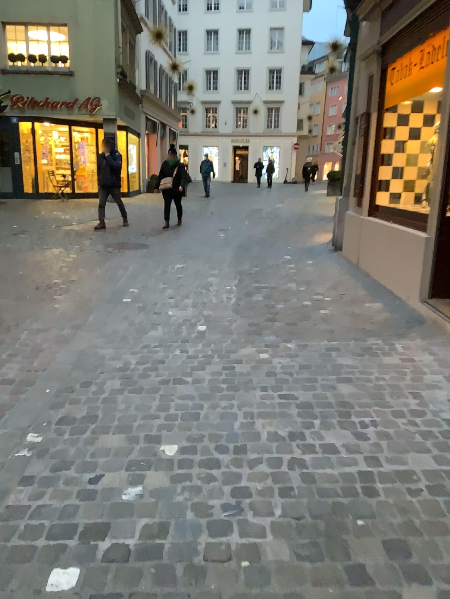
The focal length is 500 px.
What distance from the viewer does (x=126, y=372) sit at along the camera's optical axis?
10.2 feet

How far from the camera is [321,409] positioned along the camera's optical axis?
2.62 metres

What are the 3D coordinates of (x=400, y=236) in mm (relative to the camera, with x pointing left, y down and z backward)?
(-1643, -527, -4633)

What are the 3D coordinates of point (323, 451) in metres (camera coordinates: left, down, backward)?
(-0.45, 0.71, -2.24)

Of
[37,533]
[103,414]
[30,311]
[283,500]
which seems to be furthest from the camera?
[30,311]

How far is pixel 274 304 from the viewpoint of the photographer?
14.8 ft

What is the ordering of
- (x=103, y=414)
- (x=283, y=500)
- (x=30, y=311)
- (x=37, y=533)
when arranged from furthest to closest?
(x=30, y=311)
(x=103, y=414)
(x=283, y=500)
(x=37, y=533)

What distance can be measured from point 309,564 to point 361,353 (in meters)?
1.91

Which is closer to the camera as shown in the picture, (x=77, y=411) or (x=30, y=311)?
(x=77, y=411)

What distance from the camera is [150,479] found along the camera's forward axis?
2.06 meters

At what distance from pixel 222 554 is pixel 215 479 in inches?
15.6

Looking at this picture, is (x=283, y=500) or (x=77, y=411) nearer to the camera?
(x=283, y=500)

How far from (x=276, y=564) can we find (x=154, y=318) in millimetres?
2683

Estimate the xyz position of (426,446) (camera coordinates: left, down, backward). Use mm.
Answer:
(-920, 701, -2264)

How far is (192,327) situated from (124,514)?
2.13m

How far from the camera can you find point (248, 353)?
3395 mm

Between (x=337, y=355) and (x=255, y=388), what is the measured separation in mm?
747

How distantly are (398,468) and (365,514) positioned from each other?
353 mm

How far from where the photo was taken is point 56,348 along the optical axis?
11.3 feet

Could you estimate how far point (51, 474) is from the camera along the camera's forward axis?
210cm

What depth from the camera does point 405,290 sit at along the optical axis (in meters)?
4.55

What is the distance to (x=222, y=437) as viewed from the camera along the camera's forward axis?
7.76 feet
